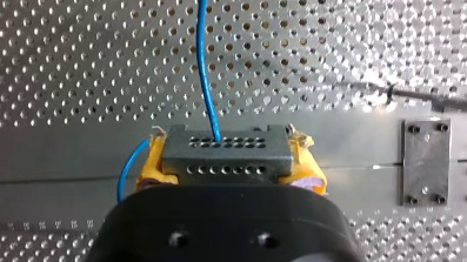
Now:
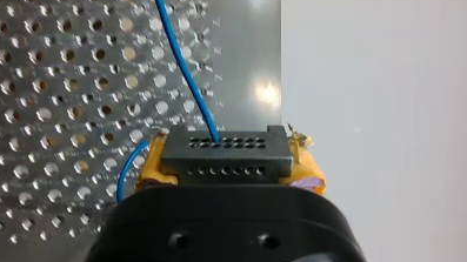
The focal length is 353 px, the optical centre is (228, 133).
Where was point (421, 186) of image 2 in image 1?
out of view
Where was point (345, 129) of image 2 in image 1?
out of view
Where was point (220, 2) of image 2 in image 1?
out of view
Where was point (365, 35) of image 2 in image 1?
out of view
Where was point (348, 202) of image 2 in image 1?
out of view
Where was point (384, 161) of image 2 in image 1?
out of view
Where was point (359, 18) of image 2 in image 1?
out of view
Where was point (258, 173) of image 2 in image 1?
moved
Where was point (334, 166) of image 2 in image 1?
out of view
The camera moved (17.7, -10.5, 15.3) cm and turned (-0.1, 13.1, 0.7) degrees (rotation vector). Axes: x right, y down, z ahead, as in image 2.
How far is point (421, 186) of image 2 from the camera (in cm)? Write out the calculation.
Match in image 1: out of view, so can't triangulate
Depth by eye ≈ 35.8 cm
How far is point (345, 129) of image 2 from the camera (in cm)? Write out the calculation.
Match in image 1: out of view, so can't triangulate
Depth by eye ≈ 32.6 cm
